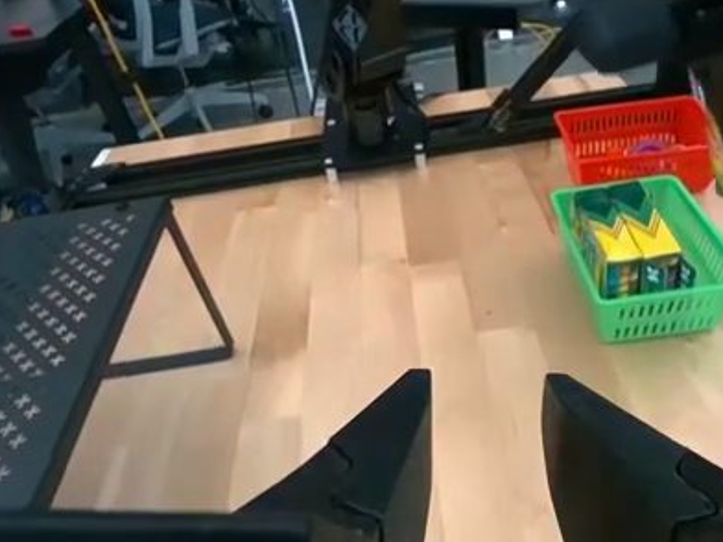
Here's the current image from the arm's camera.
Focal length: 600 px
Input: Where along the depth axis is the spot at pixel x=592, y=218, counting from the camera?
Output: 18.8 in
Input: Find which of the spot at pixel x=473, y=246 and the spot at pixel x=679, y=255 lies farther from the camera.
Output: the spot at pixel x=473, y=246
Input: Does the spot at pixel x=174, y=458 lie beyond 10 in of the camera? Yes or no?
Output: yes
Input: Give the depth of the spot at pixel x=200, y=65 relative to the camera.
Output: 108.8 in
Input: At what distance from the camera does the spot at pixel x=214, y=421 appear?
Output: 18.5 in
Input: Check whether the distance from the camera to the spot at pixel x=362, y=426 is below 7 in. Yes or no?
Output: yes
